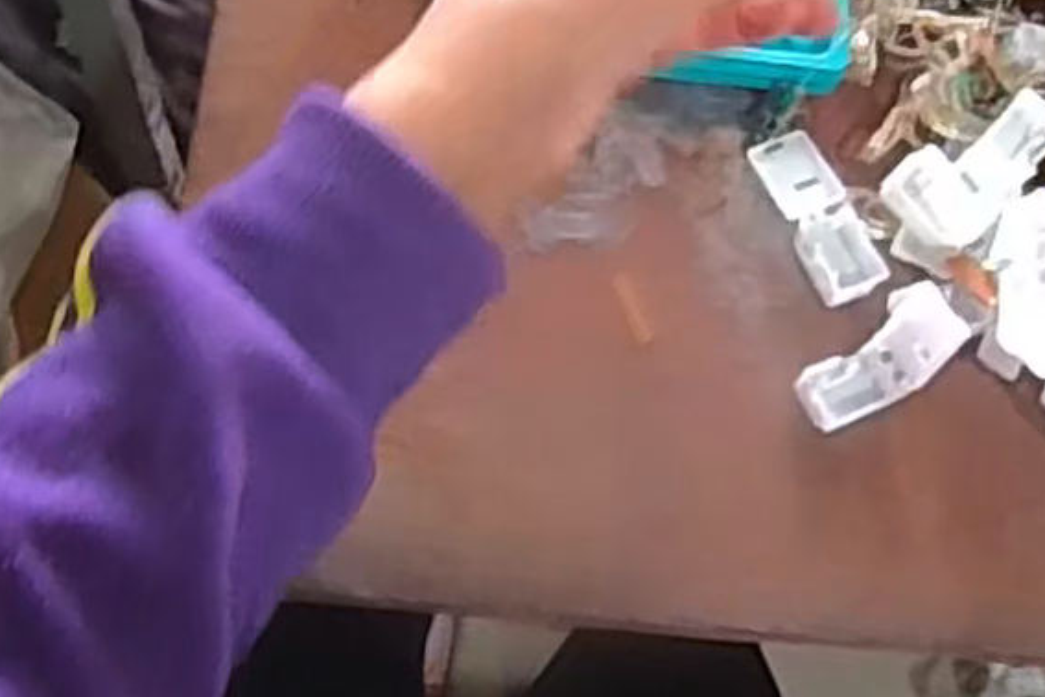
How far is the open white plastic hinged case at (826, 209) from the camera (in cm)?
39.4
